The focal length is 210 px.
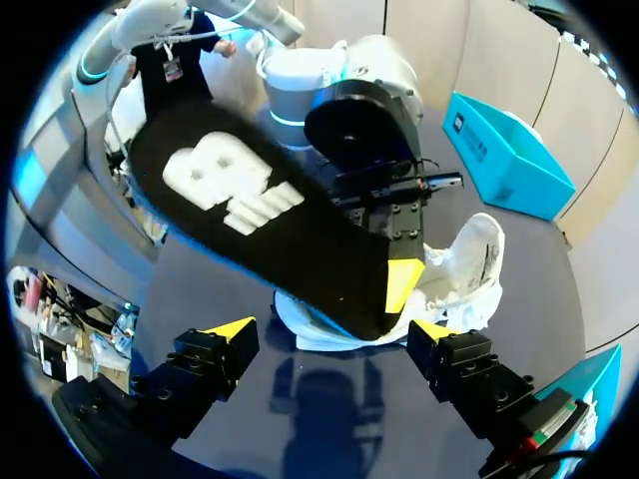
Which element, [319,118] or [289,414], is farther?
[289,414]

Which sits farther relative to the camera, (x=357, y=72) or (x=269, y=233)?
(x=357, y=72)

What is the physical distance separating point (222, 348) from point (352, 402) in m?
0.204

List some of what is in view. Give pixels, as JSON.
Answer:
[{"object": "shoe", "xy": [469, 263]}]

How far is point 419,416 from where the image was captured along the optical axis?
181 millimetres

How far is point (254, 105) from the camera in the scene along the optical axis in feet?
5.570

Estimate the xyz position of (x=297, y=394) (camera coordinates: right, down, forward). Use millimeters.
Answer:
(-43, 178, 202)

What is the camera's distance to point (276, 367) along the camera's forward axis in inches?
8.62

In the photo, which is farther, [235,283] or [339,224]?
[235,283]

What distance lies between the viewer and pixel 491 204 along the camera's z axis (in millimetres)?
364

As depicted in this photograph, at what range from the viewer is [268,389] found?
0.666 feet

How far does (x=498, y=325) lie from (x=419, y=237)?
26.0 cm

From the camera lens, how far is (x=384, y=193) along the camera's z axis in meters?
0.153

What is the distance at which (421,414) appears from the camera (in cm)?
18.2

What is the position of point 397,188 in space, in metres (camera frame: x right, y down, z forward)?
(0.047, -0.042, 0.146)

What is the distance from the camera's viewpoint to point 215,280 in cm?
27.7

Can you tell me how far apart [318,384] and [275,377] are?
53mm

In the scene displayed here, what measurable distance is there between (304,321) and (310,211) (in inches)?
4.28
